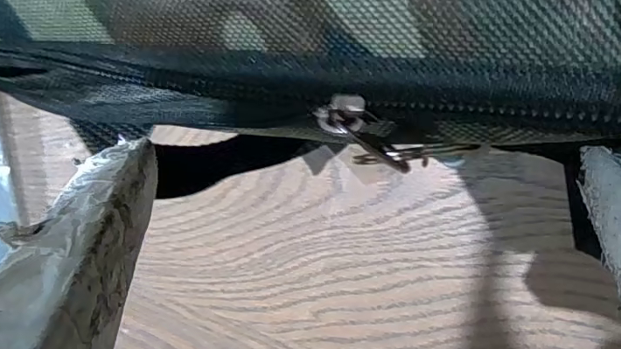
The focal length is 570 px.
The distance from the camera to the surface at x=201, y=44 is 119 mm.
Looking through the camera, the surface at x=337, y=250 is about 306 mm away.
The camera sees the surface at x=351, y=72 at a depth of 108 mm.
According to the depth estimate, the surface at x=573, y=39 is 89 mm from the camera.
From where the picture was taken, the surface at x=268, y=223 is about 332 mm away.
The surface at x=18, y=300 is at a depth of 79 mm.
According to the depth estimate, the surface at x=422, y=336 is 284 mm from the camera.
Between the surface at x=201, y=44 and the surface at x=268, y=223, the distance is 220 mm.
